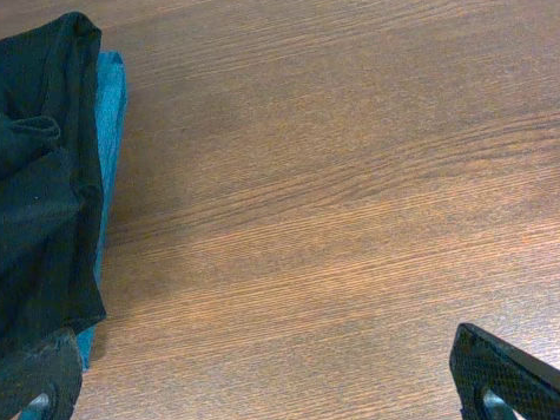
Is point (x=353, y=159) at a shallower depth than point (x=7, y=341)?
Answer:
No.
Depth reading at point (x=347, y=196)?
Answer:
34.2 centimeters.
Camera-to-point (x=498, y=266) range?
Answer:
31.1 centimeters.
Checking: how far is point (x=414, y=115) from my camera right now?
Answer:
36.3 centimeters.
